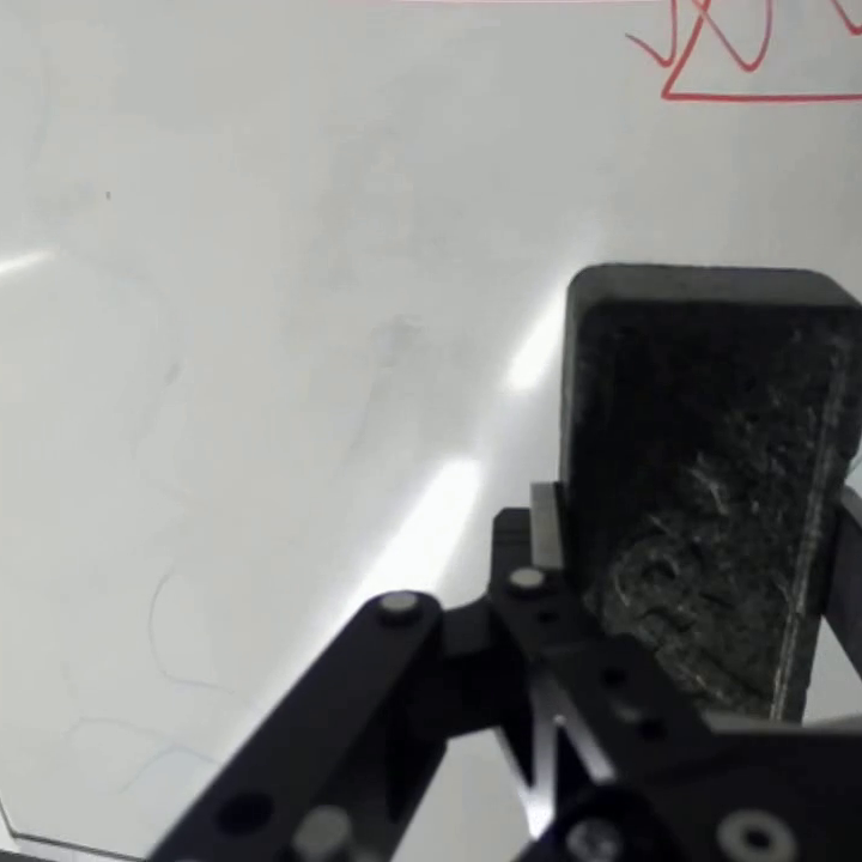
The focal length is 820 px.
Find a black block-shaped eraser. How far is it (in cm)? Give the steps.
Pixel: (718, 396)
Edge pixels: (559, 462), (838, 502)
Apparent size = sqrt((838 - 559)^2 + (502 - 462)^2) = 282 px
True size: about 4.9 cm
Depth = focal length * true size / apparent size = 820 * 4.9 / 282 = 14.2 cm
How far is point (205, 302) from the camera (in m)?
0.353
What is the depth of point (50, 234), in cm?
35.4
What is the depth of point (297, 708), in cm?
9.7
